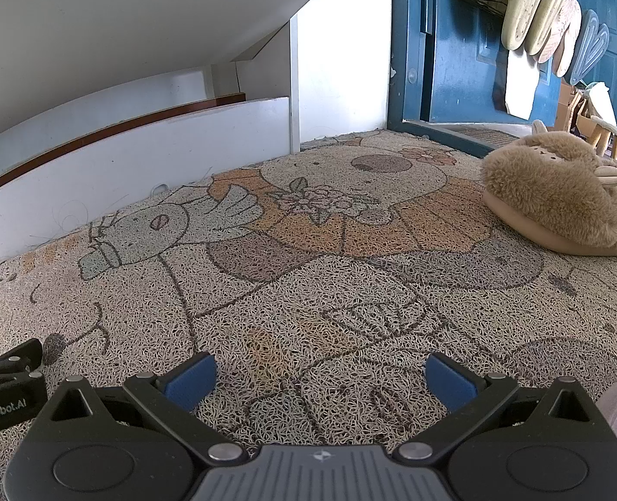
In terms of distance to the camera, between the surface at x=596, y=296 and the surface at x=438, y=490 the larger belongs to the surface at x=596, y=296.
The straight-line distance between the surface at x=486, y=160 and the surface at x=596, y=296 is 15.1 cm.
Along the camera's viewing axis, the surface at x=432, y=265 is 21.4 cm out.
